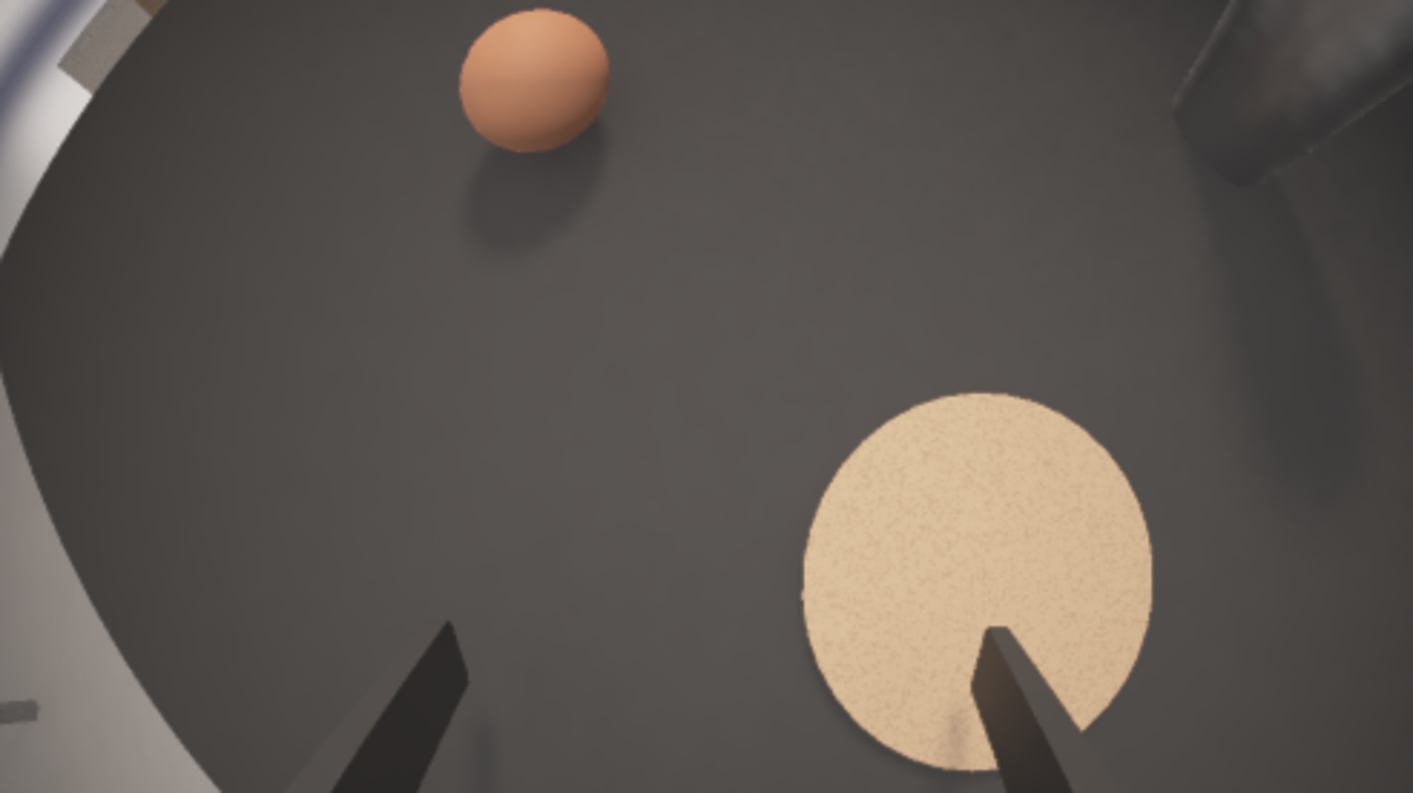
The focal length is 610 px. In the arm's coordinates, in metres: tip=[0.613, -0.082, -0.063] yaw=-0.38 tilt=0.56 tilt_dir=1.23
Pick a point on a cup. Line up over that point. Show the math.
Cup: at (1267, 79)
Where the gripper would land: (720, 650)
Gap right in the picture ~ 0.161 m
Gap up in the picture ~ 0.153 m
Picture right, in the arm's axes = (cos(yaw), sin(yaw)) = (cos(-0.38), sin(-0.38)) = (0.929, -0.371)
Picture up, in the arm's axes = (-sin(yaw), cos(yaw)) = (0.371, 0.929)
Move = gap right * picture right + gap up * picture up = 0.161 * (0.929, -0.371) + 0.153 * (0.371, 0.929) = (0.206, 0.082) m
New position = tip + move = (0.613, -0.082) + (0.206, 0.082) = (0.819, 0.000) m
Distance to move = sqrt(0.206**2 + 0.082**2) = 0.222 m
Lined up already (within 0.02 m)? 0.222 >= 0.02, so no
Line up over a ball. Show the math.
Ball: at (535, 81)
Where the gripper would land: (720, 650)
Gap right in the picture ~ -0.046 m
Gap up in the picture ~ 0.136 m
Picture right, in the arm's axes = (cos(yaw), sin(yaw)) = (cos(-0.38), sin(-0.38)) = (0.929, -0.371)
Picture up, in the arm's axes = (-sin(yaw), cos(yaw)) = (0.371, 0.929)
Move = gap right * picture right + gap up * picture up = -0.046 * (0.929, -0.371) + 0.136 * (0.371, 0.929) = (0.008, 0.143) m
New position = tip + move = (0.613, -0.082) + (0.008, 0.143) = (0.621, 0.061) m
Distance to move = sqrt(0.008**2 + 0.143**2) = 0.143 m
Lined up already (within 0.02 m)? 0.143 >= 0.02, so no
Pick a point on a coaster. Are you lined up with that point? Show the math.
Coaster: at (972, 558)
Where the gripper would land: (720, 650)
Gap right in the picture ~ 0.059 m
Gap up in the picture ~ 0.020 m
Picture right, in the arm's axes = (cos(yaw), sin(yaw)) = (cos(-0.38), sin(-0.38)) = (0.929, -0.371)
Picture up, in the arm's axes = (-sin(yaw), cos(yaw)) = (0.371, 0.929)
Move = gap right * picture right + gap up * picture up = 0.059 * (0.929, -0.371) + 0.020 * (0.371, 0.929) = (0.062, -0.003) m
New position = tip + move = (0.613, -0.082) + (0.062, -0.003) = (0.675, -0.085) m
Distance to move = sqrt(0.062**2 + (-0.003)**2) = 0.062 m
Lined up (within 0.02 m)? 0.062 >= 0.02, so no
